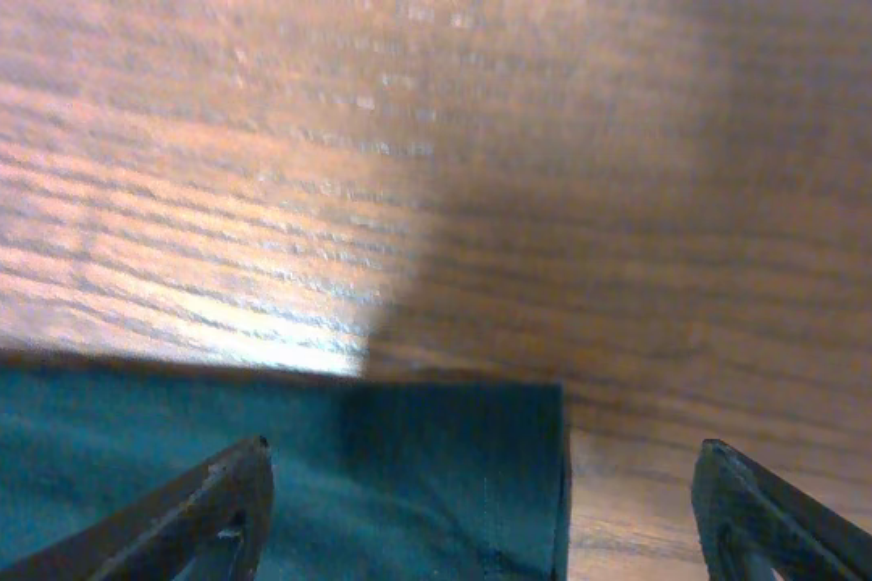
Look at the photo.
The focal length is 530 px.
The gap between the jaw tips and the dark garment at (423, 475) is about 3 cm.
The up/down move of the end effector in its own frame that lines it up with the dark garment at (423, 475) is 2 cm down.
